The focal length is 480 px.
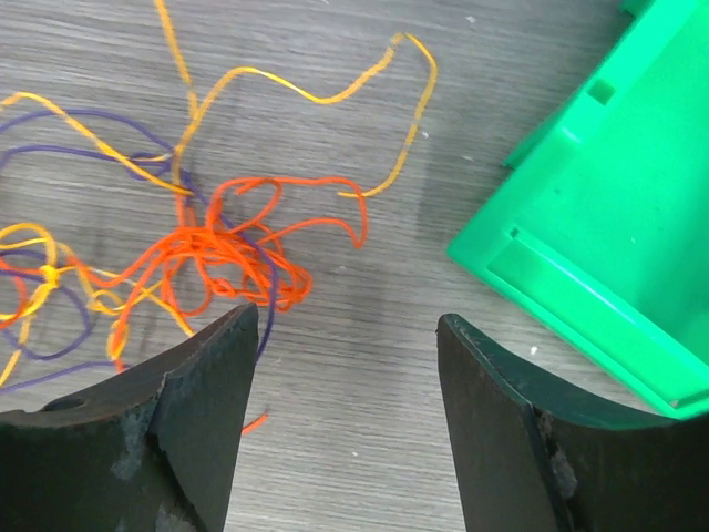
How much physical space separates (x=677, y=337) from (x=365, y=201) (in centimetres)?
15.1

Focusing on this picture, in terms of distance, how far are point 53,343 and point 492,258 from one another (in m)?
0.19

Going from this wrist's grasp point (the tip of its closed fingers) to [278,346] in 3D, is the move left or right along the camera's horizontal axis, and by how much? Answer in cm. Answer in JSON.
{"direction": "left", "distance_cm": 3.1}

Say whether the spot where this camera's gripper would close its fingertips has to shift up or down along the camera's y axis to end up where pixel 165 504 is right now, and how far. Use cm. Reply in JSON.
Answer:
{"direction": "down", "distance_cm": 2.2}

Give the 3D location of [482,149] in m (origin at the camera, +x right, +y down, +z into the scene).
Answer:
(0.058, -0.053, 0.217)

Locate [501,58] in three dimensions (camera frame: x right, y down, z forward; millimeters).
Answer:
(67, -95, 219)

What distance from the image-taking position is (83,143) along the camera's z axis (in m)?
0.22

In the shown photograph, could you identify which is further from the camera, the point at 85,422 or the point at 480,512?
the point at 480,512

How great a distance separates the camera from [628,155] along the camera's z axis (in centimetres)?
21.6

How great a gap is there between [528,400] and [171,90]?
0.673 ft

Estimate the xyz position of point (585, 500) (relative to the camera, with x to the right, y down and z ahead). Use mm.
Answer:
(29, 29, 59)

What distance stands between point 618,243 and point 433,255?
3.28 inches

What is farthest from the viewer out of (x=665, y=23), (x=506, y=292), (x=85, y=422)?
(x=506, y=292)

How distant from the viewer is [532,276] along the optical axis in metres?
0.17

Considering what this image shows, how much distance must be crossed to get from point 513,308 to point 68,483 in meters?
0.19

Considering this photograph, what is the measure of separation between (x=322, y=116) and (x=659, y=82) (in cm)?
15.5

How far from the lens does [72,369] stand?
21.2 cm

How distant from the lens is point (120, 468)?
0.06m

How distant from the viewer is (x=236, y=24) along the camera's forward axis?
8.59 inches

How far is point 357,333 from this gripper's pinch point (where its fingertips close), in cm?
6.5

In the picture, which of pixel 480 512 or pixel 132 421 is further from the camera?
pixel 480 512

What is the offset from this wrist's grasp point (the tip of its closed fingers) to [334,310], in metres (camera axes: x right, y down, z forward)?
(-0.006, 0.003, 0.064)

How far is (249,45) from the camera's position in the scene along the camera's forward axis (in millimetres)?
218

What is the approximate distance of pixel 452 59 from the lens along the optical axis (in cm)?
21.8

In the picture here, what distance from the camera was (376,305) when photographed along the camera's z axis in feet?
0.70

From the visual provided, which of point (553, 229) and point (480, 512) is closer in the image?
point (480, 512)

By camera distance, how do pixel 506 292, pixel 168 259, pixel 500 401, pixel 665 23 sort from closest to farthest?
1. pixel 500 401
2. pixel 665 23
3. pixel 506 292
4. pixel 168 259
